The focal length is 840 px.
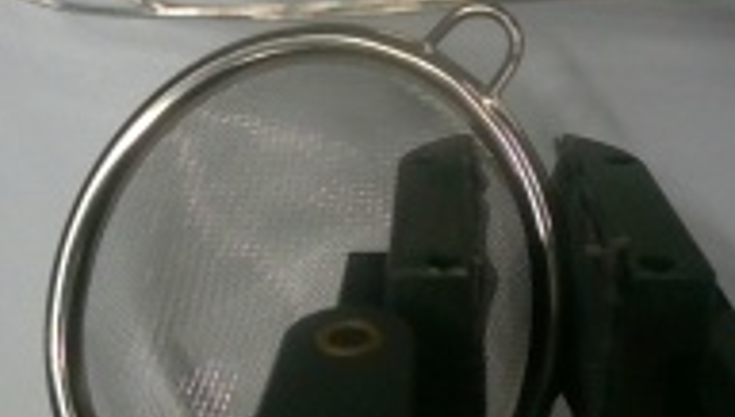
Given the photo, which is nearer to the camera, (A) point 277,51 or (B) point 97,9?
(A) point 277,51

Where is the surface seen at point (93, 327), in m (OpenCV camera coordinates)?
(-0.033, 0.014, 0.105)

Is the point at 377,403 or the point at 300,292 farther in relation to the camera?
the point at 300,292

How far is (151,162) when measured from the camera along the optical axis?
10.4 centimetres

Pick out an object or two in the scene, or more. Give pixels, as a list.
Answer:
- small round wire-mesh strainer (254, 262)

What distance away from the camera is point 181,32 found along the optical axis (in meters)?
0.144

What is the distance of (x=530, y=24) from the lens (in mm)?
132

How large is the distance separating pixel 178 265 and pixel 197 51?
2.07 inches

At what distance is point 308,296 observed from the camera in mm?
98

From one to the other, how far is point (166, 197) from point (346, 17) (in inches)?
2.02

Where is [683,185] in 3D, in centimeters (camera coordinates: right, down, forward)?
(4.8, -0.3, 12.3)

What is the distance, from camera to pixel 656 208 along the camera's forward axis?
0.266 ft

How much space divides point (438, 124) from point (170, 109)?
32 mm

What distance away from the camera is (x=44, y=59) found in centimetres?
14.8

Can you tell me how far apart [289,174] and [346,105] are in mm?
11

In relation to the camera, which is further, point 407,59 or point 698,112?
point 698,112

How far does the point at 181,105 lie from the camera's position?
0.330 ft

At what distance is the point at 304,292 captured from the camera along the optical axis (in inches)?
3.85
